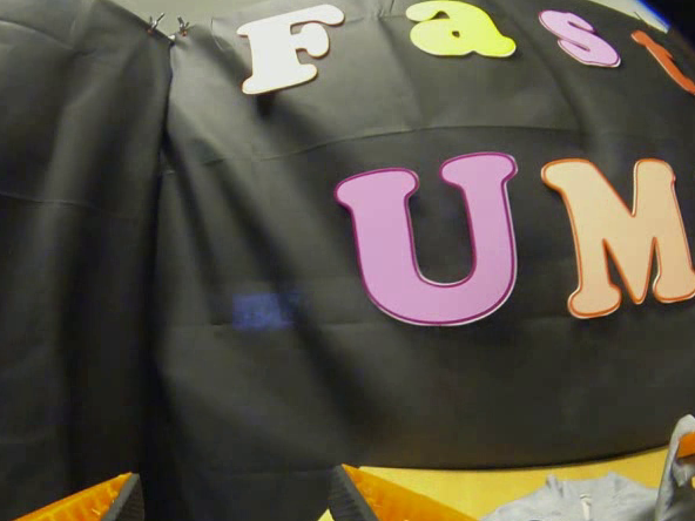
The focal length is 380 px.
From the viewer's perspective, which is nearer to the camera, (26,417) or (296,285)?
(26,417)

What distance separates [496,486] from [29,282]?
0.825 meters

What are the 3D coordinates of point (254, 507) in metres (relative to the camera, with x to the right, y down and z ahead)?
(-0.161, 0.601, 0.628)

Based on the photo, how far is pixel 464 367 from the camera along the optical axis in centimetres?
62.1

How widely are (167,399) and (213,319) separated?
22.0cm

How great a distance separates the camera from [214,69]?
776 millimetres

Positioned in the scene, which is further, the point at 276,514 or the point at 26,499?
the point at 276,514

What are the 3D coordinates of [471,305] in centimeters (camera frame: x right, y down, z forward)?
(21.6, 7.9, 62.0)

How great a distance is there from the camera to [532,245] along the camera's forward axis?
0.603m

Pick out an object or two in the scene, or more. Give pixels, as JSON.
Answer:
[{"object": "raised sleeve", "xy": [679, 485]}]

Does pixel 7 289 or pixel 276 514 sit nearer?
pixel 7 289

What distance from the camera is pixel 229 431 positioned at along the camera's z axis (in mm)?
652

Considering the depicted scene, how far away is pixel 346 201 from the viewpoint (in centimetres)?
67.6

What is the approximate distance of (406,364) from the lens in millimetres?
644

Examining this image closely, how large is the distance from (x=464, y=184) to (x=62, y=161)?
66.0cm

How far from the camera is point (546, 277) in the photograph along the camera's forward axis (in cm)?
59.3

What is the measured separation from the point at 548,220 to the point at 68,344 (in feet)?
2.682

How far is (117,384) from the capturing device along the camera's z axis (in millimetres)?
516
